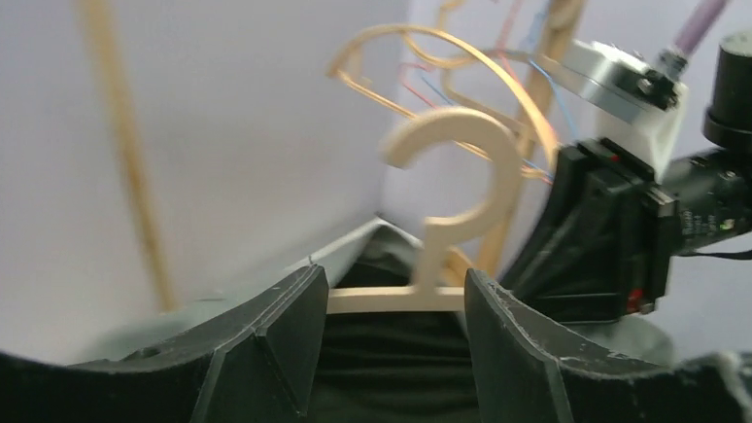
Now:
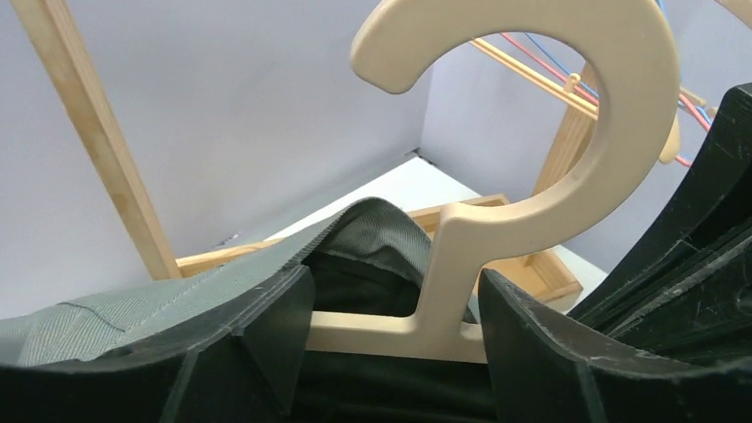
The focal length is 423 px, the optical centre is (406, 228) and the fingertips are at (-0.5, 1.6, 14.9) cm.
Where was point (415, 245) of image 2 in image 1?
[406, 251]
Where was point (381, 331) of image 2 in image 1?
[388, 294]
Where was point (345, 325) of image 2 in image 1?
[364, 293]
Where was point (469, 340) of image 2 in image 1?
[444, 295]
